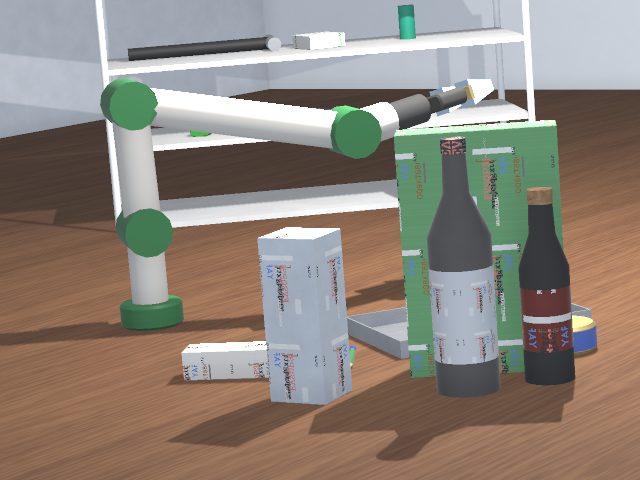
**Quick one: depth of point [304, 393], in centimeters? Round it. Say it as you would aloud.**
two hundred twenty-five centimetres

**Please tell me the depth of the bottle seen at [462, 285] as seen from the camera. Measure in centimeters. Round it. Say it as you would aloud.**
two hundred twenty centimetres

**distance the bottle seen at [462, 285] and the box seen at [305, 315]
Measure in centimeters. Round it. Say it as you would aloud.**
nineteen centimetres

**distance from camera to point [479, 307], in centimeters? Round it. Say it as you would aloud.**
two hundred twenty-one centimetres

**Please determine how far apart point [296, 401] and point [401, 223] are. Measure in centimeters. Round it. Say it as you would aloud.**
twenty-five centimetres

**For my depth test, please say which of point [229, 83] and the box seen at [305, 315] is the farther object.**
point [229, 83]

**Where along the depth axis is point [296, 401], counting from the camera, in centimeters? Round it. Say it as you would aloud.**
two hundred twenty-five centimetres

